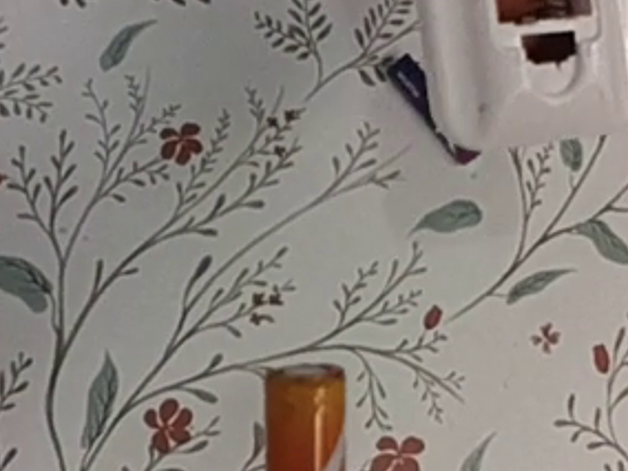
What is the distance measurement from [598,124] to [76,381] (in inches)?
6.30

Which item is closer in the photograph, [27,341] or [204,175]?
[27,341]

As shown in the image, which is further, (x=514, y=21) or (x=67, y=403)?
(x=67, y=403)

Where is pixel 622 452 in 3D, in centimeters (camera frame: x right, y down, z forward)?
(11.5, 8.1, 25.8)

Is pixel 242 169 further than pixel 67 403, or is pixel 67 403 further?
pixel 242 169

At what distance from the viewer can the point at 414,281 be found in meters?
0.249

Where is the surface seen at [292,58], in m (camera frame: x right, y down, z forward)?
(-0.007, -0.060, 0.252)

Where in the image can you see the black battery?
[423, 100]

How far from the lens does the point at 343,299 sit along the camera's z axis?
0.241 meters

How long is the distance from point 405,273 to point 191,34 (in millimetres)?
107

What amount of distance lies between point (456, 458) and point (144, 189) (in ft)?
0.440

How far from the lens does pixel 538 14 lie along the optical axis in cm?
15.4

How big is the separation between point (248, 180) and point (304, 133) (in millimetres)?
25

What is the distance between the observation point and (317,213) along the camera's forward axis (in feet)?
0.801

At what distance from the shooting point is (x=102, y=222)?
0.226 m

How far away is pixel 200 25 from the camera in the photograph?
0.806 ft

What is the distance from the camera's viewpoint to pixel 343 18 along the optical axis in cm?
26.0

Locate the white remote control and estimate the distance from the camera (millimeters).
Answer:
[505,25], 148 millimeters

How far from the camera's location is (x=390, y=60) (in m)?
0.262
